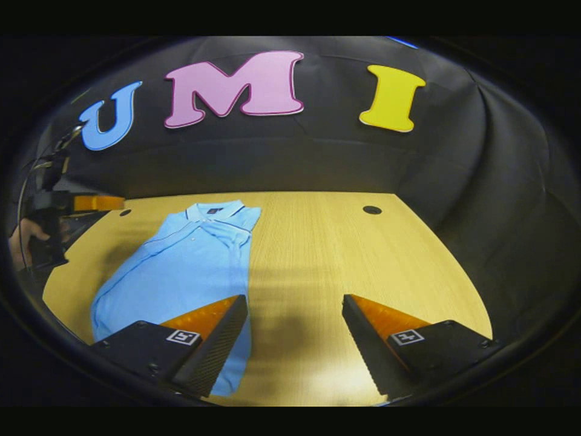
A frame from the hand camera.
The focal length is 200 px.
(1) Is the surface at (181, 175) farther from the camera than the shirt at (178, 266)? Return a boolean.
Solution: True
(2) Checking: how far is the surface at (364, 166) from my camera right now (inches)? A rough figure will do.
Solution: 23 in
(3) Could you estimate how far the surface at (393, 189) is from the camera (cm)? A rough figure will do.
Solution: 63 cm
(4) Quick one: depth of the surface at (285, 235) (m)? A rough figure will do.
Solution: 0.44 m
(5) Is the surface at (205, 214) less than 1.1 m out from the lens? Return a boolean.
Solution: True
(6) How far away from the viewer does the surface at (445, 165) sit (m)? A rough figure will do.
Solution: 0.54 m
